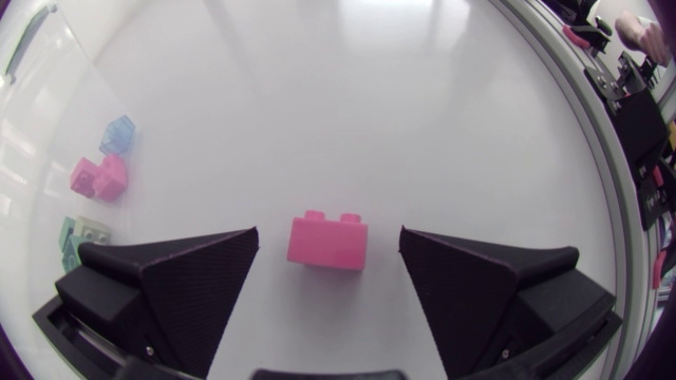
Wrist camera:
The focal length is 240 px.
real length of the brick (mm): 31
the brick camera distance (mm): 93
